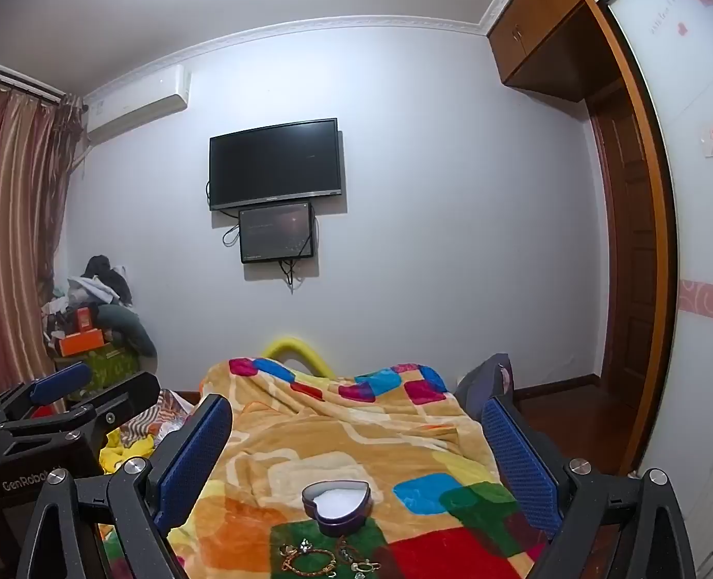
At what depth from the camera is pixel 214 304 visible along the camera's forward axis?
1685 mm

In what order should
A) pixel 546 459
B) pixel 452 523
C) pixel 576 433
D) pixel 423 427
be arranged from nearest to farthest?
pixel 546 459 → pixel 452 523 → pixel 423 427 → pixel 576 433

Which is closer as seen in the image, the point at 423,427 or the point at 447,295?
the point at 423,427

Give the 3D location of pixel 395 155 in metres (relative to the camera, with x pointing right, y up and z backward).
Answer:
(0.210, 0.733, -1.630)

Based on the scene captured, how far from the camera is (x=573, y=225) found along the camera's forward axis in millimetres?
1675

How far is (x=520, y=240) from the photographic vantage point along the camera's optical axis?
1678 millimetres

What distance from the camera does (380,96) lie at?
159.5 centimetres

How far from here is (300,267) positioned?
167.7 cm

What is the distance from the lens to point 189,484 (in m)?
0.080

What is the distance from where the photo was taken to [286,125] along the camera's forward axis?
153.3 cm

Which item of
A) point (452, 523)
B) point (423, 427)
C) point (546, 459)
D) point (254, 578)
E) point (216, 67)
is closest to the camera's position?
point (546, 459)

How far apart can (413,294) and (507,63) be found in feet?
5.239

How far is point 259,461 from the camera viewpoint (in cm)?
52.0

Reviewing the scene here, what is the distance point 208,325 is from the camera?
5.560 ft

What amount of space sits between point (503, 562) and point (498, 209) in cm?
174.1

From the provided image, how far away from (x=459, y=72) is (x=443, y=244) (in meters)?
1.135

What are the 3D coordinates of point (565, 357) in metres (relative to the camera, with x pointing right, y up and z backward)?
(1.402, -0.430, -1.762)

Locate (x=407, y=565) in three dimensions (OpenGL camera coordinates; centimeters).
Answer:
(6.1, -31.8, -26.3)

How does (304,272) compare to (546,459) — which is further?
(304,272)

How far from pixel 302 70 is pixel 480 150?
45.21 inches

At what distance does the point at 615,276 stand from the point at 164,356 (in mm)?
2935

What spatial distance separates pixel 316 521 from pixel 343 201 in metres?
1.512

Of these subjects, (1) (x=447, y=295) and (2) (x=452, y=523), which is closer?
(2) (x=452, y=523)
